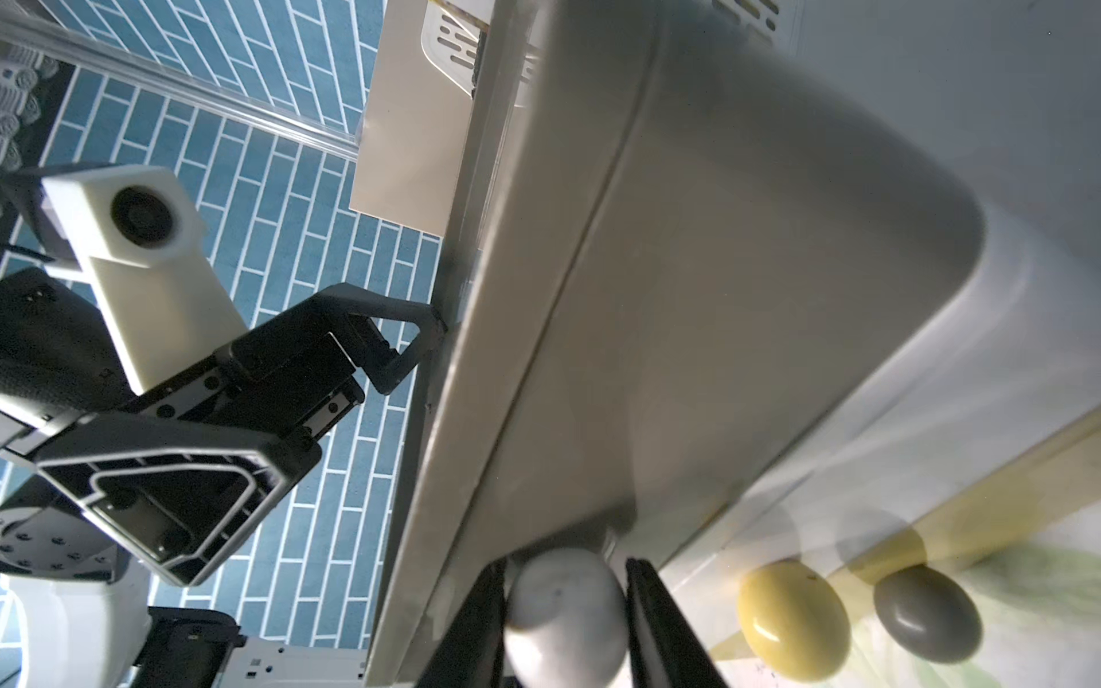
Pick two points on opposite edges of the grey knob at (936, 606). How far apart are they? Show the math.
True size ≈ 2.8 cm
Edge pixels: (899, 644), (959, 585)
Size in pixels = √((959 - 899)² + (644 - 585)²) = 84 px
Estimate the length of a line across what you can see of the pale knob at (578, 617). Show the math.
True size ≈ 2.5 cm
Edge pixels: (507, 617), (626, 617)
Size in pixels = 626 - 507 = 119 px
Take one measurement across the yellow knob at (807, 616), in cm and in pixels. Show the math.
True size ≈ 2.8 cm
Edge pixels: (748, 644), (842, 600)
Size in pixels = √((842 - 748)² + (644 - 600)²) = 104 px
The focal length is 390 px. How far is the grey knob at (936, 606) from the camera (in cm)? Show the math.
Distance from the camera = focal length · true size / size in pixels = 390 · 2.8 / 84 = 13.0 cm
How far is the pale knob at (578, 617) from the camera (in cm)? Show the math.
Distance from the camera = focal length · true size / size in pixels = 390 · 2.5 / 119 = 8.2 cm
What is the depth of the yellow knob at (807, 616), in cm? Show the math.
Distance from the camera = focal length · true size / size in pixels = 390 · 2.8 / 104 = 10.5 cm
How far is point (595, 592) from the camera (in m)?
0.081
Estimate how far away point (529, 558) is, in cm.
9.3
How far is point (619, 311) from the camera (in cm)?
5.1
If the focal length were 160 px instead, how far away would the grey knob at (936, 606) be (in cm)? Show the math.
Distance from the camera = focal length · true size / size in pixels = 160 · 2.8 / 84 = 5.3 cm
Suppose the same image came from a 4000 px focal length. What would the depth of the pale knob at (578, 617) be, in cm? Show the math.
Distance from the camera = focal length · true size / size in pixels = 4000 · 2.5 / 119 = 84.0 cm
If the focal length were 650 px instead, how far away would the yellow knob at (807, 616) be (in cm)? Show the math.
Distance from the camera = focal length · true size / size in pixels = 650 · 2.8 / 104 = 17.5 cm
